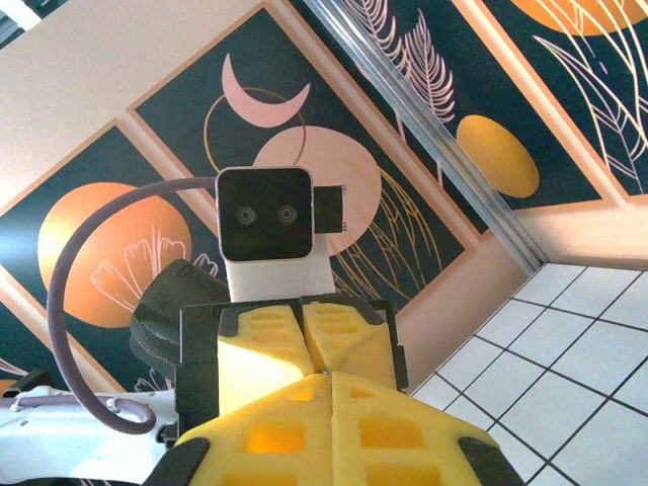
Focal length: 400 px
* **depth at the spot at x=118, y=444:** 0.284m.
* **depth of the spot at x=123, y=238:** 0.720m.
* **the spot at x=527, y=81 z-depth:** 0.525m.
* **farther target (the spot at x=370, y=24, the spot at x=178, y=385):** The spot at x=370, y=24.
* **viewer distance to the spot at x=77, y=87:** 0.703m.
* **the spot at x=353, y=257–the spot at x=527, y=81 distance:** 0.407m.
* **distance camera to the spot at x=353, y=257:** 0.778m.
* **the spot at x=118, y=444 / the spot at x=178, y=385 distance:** 0.172m.
